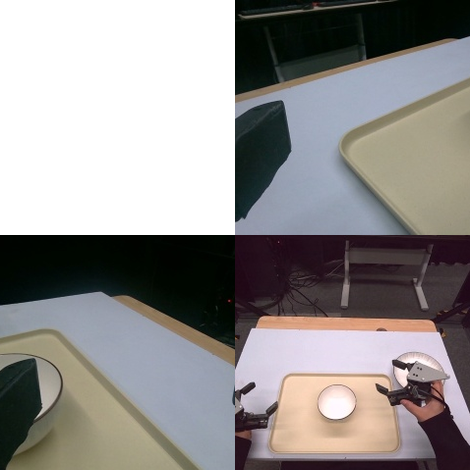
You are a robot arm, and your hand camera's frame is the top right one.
Does the gap between the lens and the tray @ (x=444, y=171) exceed 10 centimeters? Reply YES or NO.
YES
Determine whether pixel (x=448, y=12) or pixel (x=459, y=86) is closer to the camera.
pixel (x=459, y=86)
How far is pixel (x=389, y=20) from where the picture was taken (cm)?
roughly 170.4 centimeters
What distance separates pixel (x=265, y=79) from the camera (cm)?
roughly 166.4 centimeters
Range to pixel (x=287, y=199) (cm)?
roughly 18.5 centimeters
Which of pixel (x=367, y=10) and pixel (x=378, y=112) is the camera farther from?
pixel (x=367, y=10)
